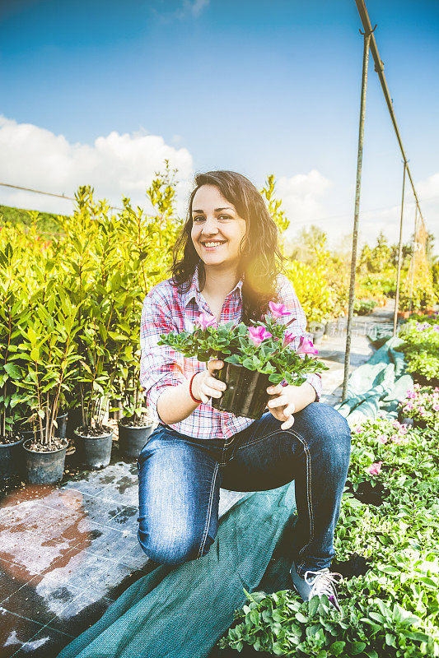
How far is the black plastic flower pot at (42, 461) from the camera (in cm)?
235.4
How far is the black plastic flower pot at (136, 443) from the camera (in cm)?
284.6
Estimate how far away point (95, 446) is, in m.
2.607
